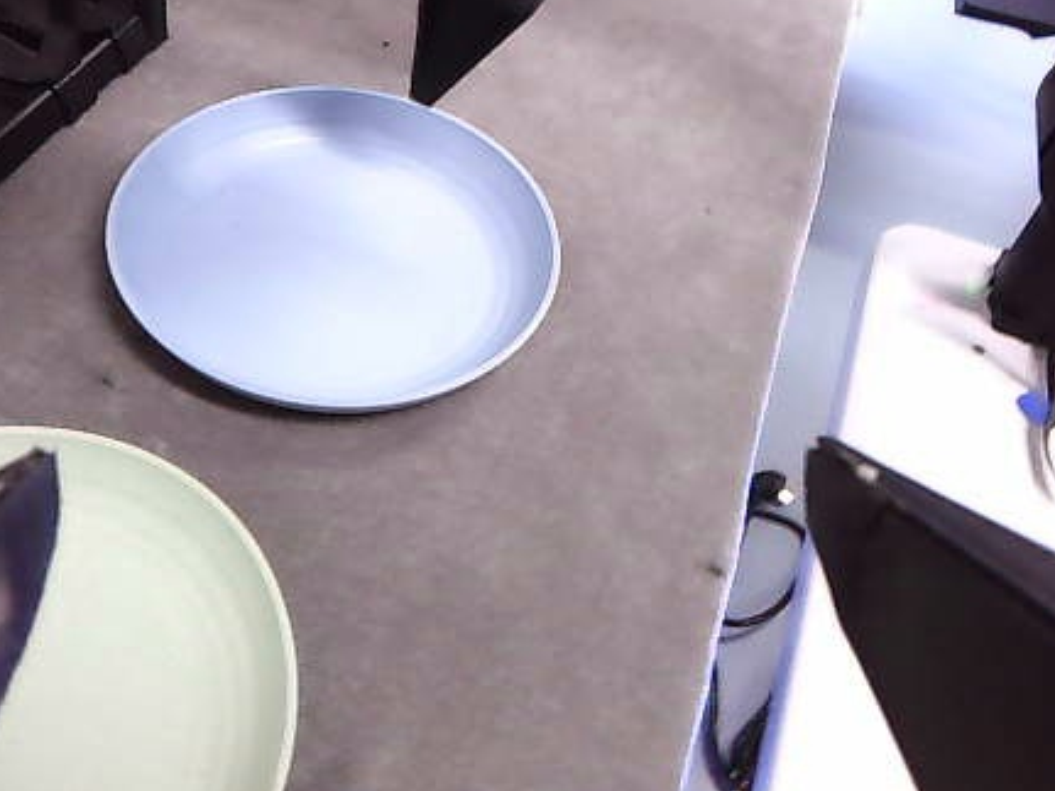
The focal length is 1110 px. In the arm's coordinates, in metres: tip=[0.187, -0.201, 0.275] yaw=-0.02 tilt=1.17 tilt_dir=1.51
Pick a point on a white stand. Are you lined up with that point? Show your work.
White stand: at (931, 402)
Spot straight below the gripper: below the picture
Gap right in the picture ≈ 0.241 m
Gap up in the picture ≈ 0.244 m
Picture right, in the arm's axes = (cos(yaw), sin(yaw)) = (cos(-0.02), sin(-0.02)) = (1.000, -0.020)
Picture up, in the arm's axes = (-sin(yaw), cos(yaw)) = (0.020, 1.000)
Move = gap right × picture right + gap up × picture up = 0.241 × (1.000, -0.020) + 0.244 × (0.020, 1.000) = (0.246, 0.239) m
New position = tip + move = (0.187, -0.201) + (0.246, 0.239) = (0.433, 0.038) m
Length of the move = √(0.246² + 0.239²) = 0.343 m
Lined up (within 0.02 m)? 0.343 ≥ 0.02, so no
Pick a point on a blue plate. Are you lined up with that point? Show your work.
Blue plate: at (334, 241)
Spot straight below the gripper: below the picture
Gap right in the picture ≈ -0.028 m
Gap up in the picture ≈ 0.312 m
Picture right, in the arm's axes = (cos(yaw), sin(yaw)) = (cos(-0.02), sin(-0.02)) = (1.000, -0.020)
Picture up, in the arm's axes = (-sin(yaw), cos(yaw)) = (0.020, 1.000)
Move = gap right × picture right + gap up × picture up = -0.028 × (1.000, -0.020) + 0.312 × (0.020, 1.000) = (-0.022, 0.313) m
New position = tip + move = (0.187, -0.201) + (-0.022, 0.313) = (0.165, 0.112) m
Length of the move = √((-0.022)² + 0.313²) = 0.314 m
Lined up (within 0.02 m)? 0.314 ≥ 0.02, so no
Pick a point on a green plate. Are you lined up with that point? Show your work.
Green plate: at (96, 650)
Spot straight below the gripper: below the picture
Gap right in the picture ≈ -0.094 m
Gap up in the picture ≈ 0.110 m
Picture right, in the arm's axes = (cos(yaw), sin(yaw)) = (cos(-0.02), sin(-0.02)) = (1.000, -0.020)
Picture up, in the arm's axes = (-sin(yaw), cos(yaw)) = (0.020, 1.000)
Move = gap right × picture right + gap up × picture up = -0.094 × (1.000, -0.020) + 0.110 × (0.020, 1.000) = (-0.092, 0.112) m
New position = tip + move = (0.187, -0.201) + (-0.092, 0.112) = (0.095, -0.089) m
Length of the move = √((-0.092)² + 0.112²) = 0.145 m
Lined up (within 0.02 m)? 0.145 ≥ 0.02, so no
